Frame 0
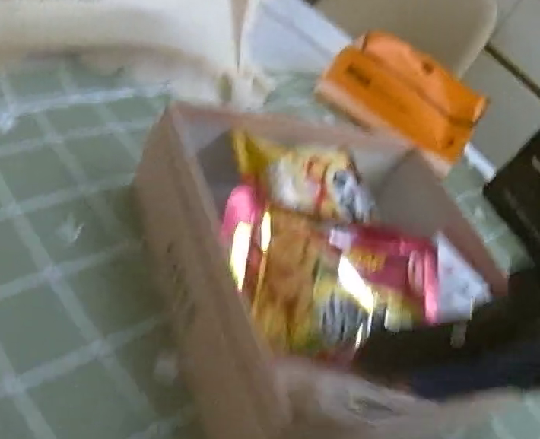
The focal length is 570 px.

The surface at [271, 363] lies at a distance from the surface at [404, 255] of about 140 millimeters.
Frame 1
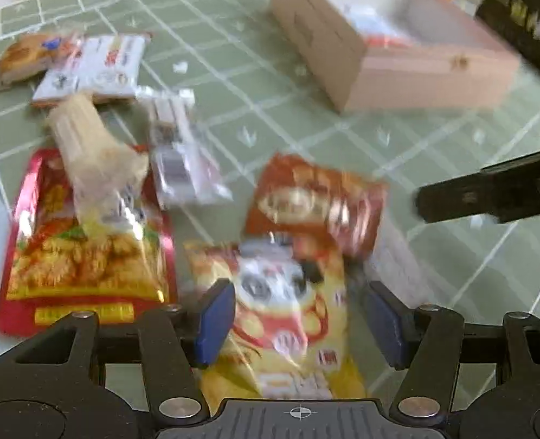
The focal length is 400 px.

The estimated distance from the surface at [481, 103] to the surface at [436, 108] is 62 millimeters.
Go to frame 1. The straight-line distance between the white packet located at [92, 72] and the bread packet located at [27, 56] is 63 millimeters.
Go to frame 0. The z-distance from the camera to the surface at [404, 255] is 322 millimeters.
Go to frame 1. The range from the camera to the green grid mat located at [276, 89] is 323 millimeters.
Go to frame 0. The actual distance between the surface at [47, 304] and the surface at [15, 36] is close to 216 millimeters.
